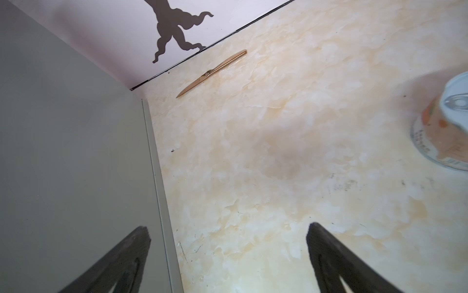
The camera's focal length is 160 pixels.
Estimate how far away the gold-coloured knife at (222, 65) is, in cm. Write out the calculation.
True size ~ 19.9 cm
Edges: (181, 91), (246, 50)
Apparent size = sqrt((246 - 181)**2 + (91 - 50)**2) = 77 px
Distance from the camera = focal length * true size / apparent size = 160 * 19.9 / 77 = 41.4 cm
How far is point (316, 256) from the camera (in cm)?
8.7
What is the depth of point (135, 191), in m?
0.287
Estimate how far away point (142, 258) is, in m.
0.088
